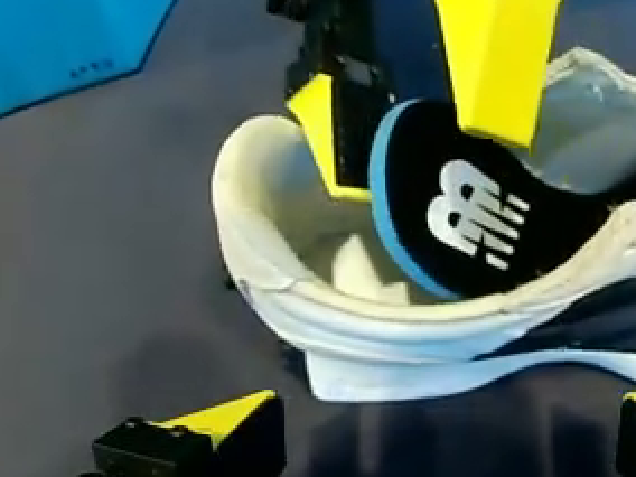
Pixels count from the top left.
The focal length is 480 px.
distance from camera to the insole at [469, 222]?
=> About 12.6 cm
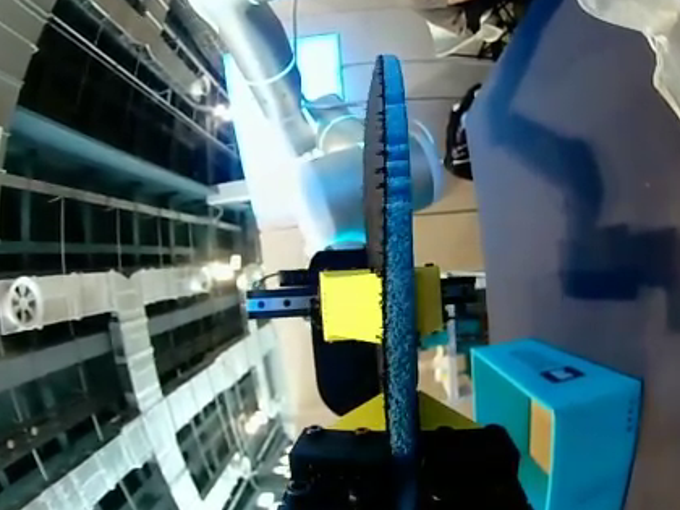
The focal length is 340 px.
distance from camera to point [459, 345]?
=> About 192.4 cm
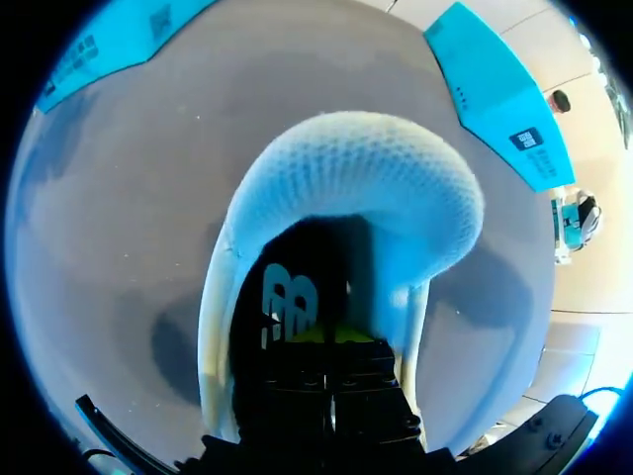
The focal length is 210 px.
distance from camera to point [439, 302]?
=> About 17.5 cm
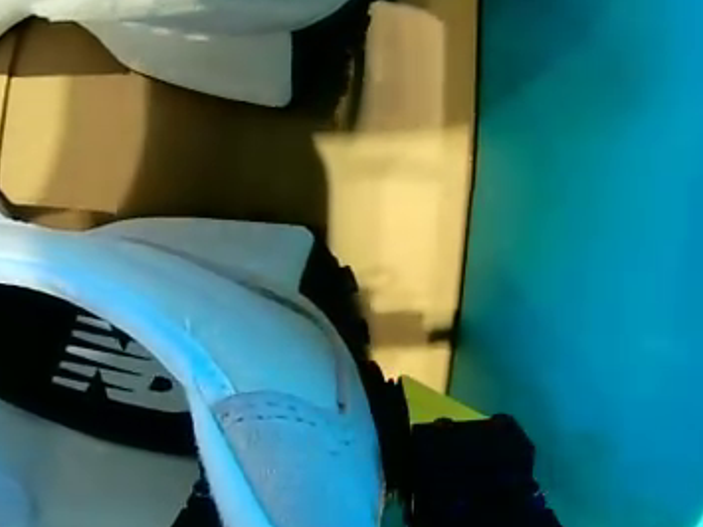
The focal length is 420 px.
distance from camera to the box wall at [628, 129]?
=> About 8.5 cm
